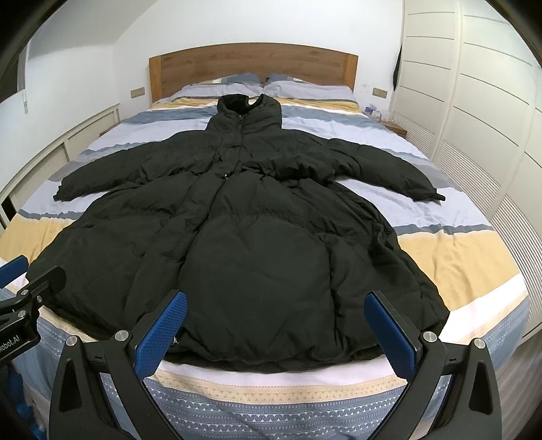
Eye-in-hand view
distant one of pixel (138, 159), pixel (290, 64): Pixel (290, 64).
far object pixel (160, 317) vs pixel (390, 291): Pixel (390, 291).
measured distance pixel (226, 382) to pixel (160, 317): 14.5cm.
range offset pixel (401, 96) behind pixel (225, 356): 127.3cm.
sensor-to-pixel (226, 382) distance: 16.6cm.
